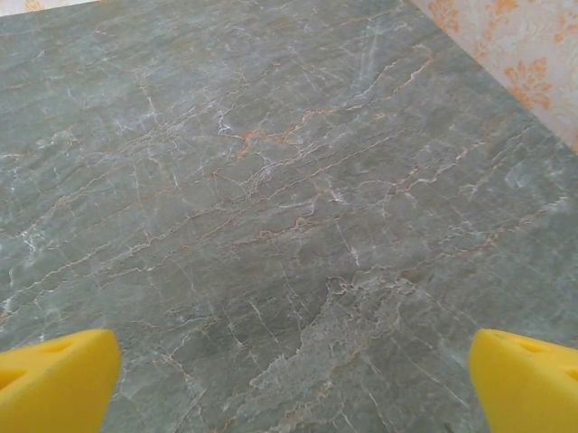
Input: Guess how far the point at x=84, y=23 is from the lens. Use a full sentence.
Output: The point at x=84, y=23 has a depth from the camera of 35.2 cm.
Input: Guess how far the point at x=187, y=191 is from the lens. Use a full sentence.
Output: The point at x=187, y=191 has a depth from the camera of 22.7 cm.
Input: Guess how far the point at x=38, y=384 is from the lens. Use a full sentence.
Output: The point at x=38, y=384 has a depth from the camera of 6.6 cm.
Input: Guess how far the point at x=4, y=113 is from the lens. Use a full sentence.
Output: The point at x=4, y=113 has a depth from the camera of 27.7 cm.
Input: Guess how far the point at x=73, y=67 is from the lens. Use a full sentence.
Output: The point at x=73, y=67 has a depth from the camera of 31.0 cm.
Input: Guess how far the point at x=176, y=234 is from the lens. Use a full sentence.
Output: The point at x=176, y=234 has a depth from the camera of 20.9 cm.
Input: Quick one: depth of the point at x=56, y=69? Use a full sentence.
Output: Seen from the camera, the point at x=56, y=69 lies at a depth of 30.9 cm.
